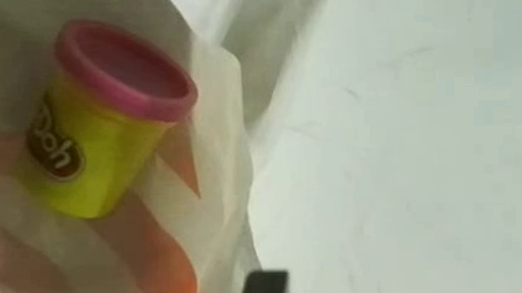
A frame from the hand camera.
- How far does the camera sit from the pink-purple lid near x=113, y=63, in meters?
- 0.320 meters
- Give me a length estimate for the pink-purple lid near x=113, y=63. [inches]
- 2.1 inches
